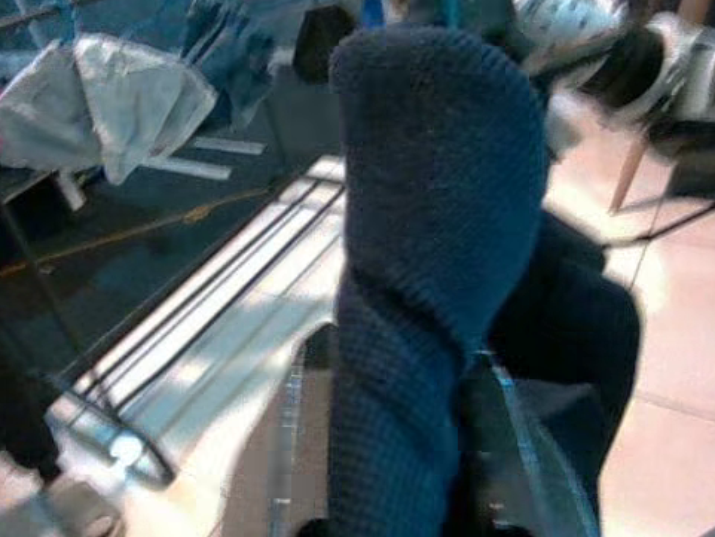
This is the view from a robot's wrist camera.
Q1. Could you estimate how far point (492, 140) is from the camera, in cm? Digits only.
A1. 7.3

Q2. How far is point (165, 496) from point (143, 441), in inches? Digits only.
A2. 4.4

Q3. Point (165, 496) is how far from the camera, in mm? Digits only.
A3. 1139

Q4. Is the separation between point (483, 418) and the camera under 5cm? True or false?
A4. False

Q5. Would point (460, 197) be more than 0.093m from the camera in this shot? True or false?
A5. False

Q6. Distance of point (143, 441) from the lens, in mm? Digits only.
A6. 1142

